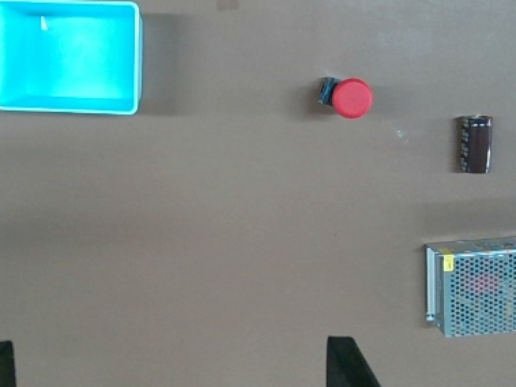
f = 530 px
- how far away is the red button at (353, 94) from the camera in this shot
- 50.8 centimeters
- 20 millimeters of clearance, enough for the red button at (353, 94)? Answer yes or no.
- no
